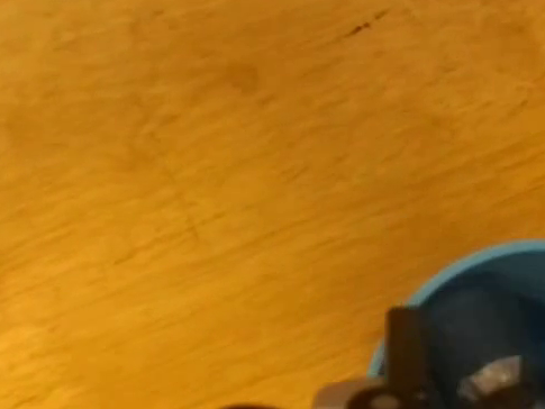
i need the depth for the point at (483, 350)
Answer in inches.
9.3

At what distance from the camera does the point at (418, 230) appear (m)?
0.248

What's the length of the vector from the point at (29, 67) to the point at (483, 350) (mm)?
155

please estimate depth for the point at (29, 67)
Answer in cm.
25.6

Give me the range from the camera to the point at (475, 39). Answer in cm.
25.3

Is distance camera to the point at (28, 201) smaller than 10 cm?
no

